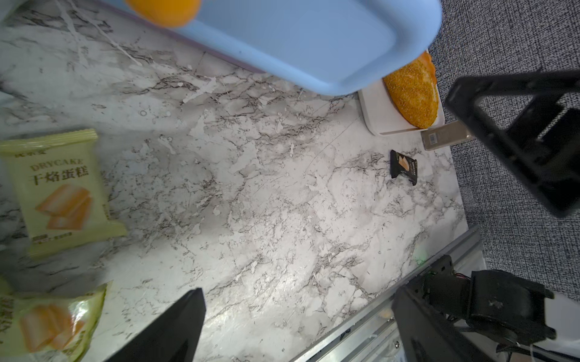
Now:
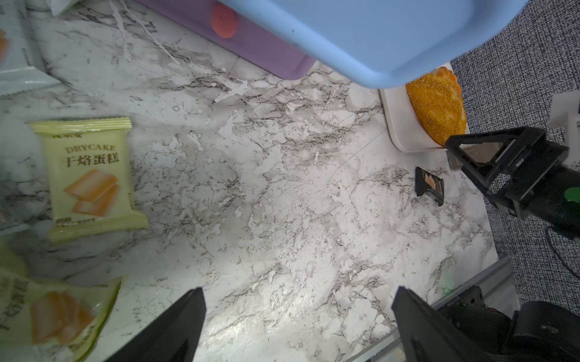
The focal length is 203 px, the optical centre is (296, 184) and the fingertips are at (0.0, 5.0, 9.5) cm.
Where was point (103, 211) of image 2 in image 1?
[79, 224]
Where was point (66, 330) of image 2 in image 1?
[58, 337]
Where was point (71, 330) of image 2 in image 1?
[63, 337]
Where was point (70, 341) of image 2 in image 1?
[63, 346]
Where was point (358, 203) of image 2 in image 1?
[334, 190]
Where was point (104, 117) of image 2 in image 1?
[67, 130]
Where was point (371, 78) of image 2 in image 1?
[323, 88]
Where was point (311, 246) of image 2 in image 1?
[291, 235]
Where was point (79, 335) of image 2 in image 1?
[71, 341]
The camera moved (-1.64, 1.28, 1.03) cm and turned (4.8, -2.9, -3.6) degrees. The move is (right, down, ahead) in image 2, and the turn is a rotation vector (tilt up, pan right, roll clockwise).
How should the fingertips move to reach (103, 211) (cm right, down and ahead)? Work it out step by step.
Match in image 1: (79, 224)
Lens distortion: small
Corrected for the turn = (79, 224) rotated by (-4.8, 2.9, 3.6) degrees = (94, 226)
Disparity in y = 226 - 211 = 15 px
Pixels from centre = 226 - 184 = 42 px
Depth = (focal length · move down - pixels from centre · move ahead) / disparity = (203 · 1.28 - 42 · 1.03) / 15 = (259.84 - 43.26) / 15 = 216.58 / 15 = 14.4 cm
Right of the camera ≈ -13.8 cm
Down from the camera ≈ 1.8 cm
Offset = (right, down, depth) - fingertips = (-13.8, 1.8, 14.4) - (0.0, 5.0, 9.5) = (-13.8, -3.2, 4.9) cm
Would closing now pinch that exact spot? no
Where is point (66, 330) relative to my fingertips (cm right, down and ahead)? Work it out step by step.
Match in image 1: (58, 337)
Lens distortion: small, but non-square pixels can throw off triangulation
Depth ≈ 12.0 cm
Right of the camera ≈ -13.7 cm
Down from the camera ≈ 8.1 cm
Offset = (right, down, depth) - fingertips = (-13.7, 8.1, 12.0) - (0.0, 5.0, 9.5) = (-13.7, 3.1, 2.5) cm
Would closing now pinch that exact spot? no
